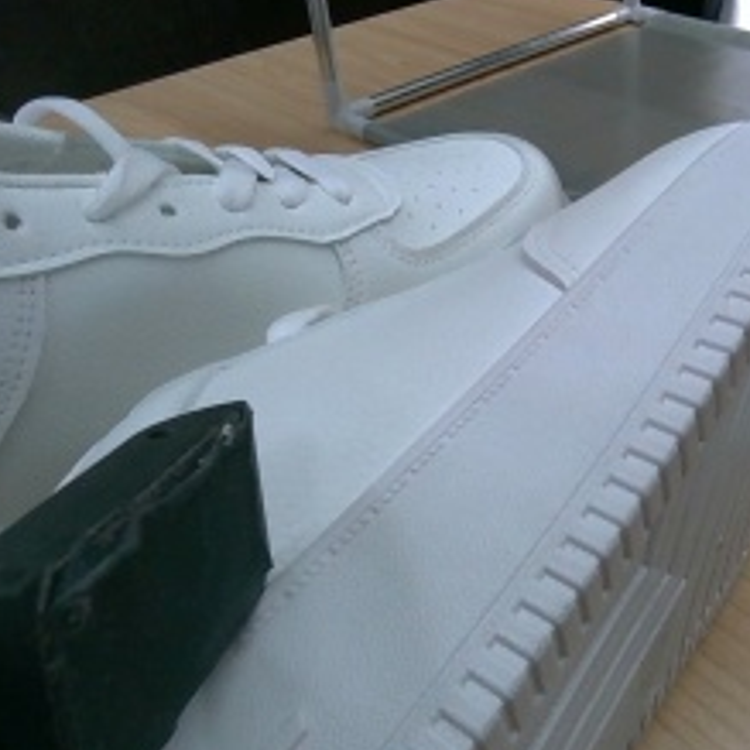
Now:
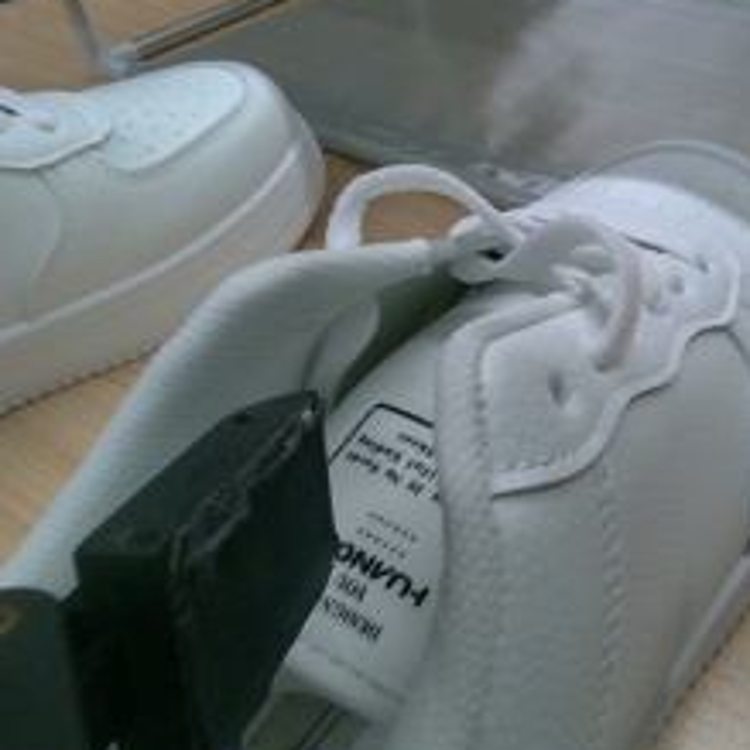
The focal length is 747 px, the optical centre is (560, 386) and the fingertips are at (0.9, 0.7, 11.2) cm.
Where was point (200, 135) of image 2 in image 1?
[482, 214]
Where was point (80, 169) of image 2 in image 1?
[369, 245]
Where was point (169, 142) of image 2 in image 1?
[452, 220]
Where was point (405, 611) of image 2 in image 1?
out of view
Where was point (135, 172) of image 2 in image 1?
[419, 252]
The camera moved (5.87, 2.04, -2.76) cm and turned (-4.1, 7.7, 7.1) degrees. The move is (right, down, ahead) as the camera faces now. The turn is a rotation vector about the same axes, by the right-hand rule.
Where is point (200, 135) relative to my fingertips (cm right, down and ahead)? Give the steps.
Same point in image 1: (482, 214)
Lens distortion: small
With the camera's turn undone = (482, 214) rotated by (4.1, -7.7, -7.1) degrees = (351, 169)
Shift in x = 351 - 200 = 151 px
Pixels from centre = 351 - 560 = -209 px
Depth = (focal length * move right - pixels from centre * move ahead) / shift = (747 * 5.87 - (-209) * (-2.76)) / 151 = (4384.89 - 576.84) / 151 = 3808.05 / 151 = 25.2 cm
Right of the camera = (x - centre x) * depth / focal length = (200 - 560) * 25.2 / 747 = -12.1 cm
Down from the camera = (y - centre y) * depth / focal length = (135 - 386) * 25.2 / 747 = -8.5 cm
Offset = (right, down, depth) - fingertips = (-12.1, -8.5, 25.2) - (0.9, 0.7, 11.2) = (-13.0, -9.2, 14.0) cm
Between the fingers? no
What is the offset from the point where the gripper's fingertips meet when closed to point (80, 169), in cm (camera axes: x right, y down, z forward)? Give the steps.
Same point in image 1: (369, 245)
Lens distortion: small
With the camera's turn undone = (369, 245) rotated by (4.1, -7.7, -7.1) degrees = (233, 214)
Shift in x = 233 - 80 = 153 px
Pixels from centre = 233 - 560 = -327 px
Depth = (focal length * move right - pixels from centre * move ahead) / shift = (747 * 5.87 - (-327) * (-2.76)) / 153 = (4384.89 - 902.52) / 153 = 3482.37 / 153 = 22.8 cm
Right of the camera ≈ -14.8 cm
Down from the camera ≈ -6.7 cm
Offset = (right, down, depth) - fingertips = (-14.8, -6.7, 22.8) - (0.9, 0.7, 11.2) = (-15.7, -7.4, 11.6) cm
Between the fingers? no
